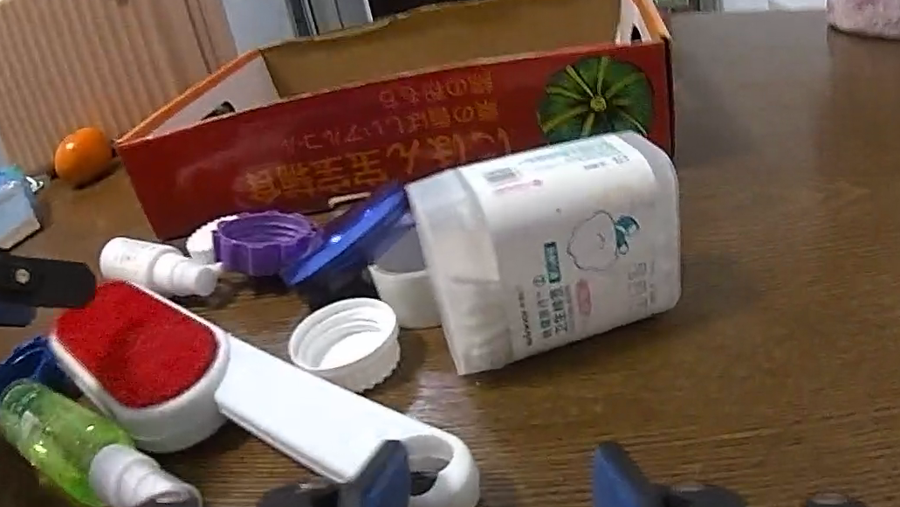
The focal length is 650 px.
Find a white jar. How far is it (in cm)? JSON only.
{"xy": [551, 246], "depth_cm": 20.0}
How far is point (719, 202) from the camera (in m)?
0.294
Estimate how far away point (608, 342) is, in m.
0.229
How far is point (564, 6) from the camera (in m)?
0.484
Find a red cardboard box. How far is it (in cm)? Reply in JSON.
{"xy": [304, 123], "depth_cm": 32.7}
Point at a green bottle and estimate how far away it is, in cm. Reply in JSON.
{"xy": [65, 439], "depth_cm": 18.9}
